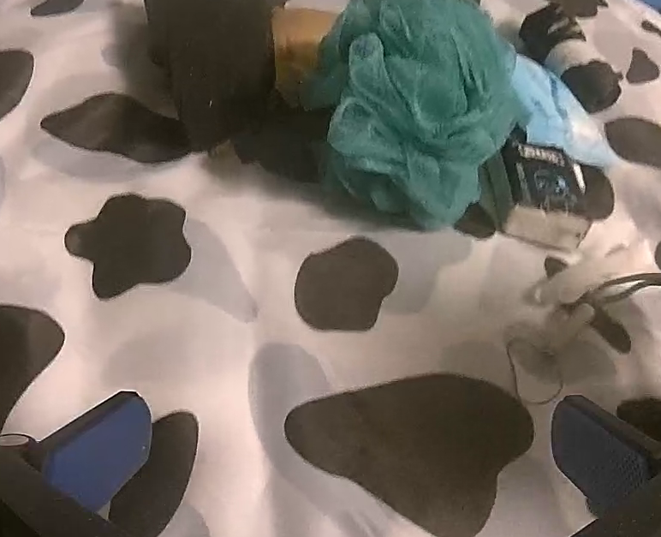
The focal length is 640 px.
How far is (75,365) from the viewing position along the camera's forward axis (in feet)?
0.801

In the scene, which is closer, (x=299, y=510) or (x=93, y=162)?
(x=299, y=510)

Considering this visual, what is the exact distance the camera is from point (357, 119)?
278 millimetres

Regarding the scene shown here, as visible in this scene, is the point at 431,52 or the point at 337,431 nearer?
the point at 337,431

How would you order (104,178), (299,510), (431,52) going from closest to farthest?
1. (299,510)
2. (431,52)
3. (104,178)

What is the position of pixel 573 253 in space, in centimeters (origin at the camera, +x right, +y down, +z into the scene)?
(13.9, -0.8, 34.6)

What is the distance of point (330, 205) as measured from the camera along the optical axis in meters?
0.334

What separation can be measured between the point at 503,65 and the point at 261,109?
0.137m

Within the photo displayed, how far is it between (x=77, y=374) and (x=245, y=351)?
7.1 centimetres

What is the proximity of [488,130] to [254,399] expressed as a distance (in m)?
0.170

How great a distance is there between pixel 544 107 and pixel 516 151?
0.170 ft

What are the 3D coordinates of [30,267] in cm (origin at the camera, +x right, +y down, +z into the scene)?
(-13.6, 0.0, 26.7)

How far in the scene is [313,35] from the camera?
39.8 cm

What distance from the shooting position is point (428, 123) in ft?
0.929

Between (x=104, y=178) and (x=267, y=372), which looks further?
(x=104, y=178)

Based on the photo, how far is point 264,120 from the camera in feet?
1.171

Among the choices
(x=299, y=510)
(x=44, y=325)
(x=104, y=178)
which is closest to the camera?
(x=299, y=510)

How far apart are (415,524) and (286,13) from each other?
34.3cm

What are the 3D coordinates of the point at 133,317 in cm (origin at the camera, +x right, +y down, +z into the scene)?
(-8.4, 2.1, 26.3)

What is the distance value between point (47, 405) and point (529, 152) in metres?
0.292

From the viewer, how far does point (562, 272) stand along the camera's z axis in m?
0.336

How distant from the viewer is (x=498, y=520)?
24.4 cm

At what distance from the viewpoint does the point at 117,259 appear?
0.280 metres
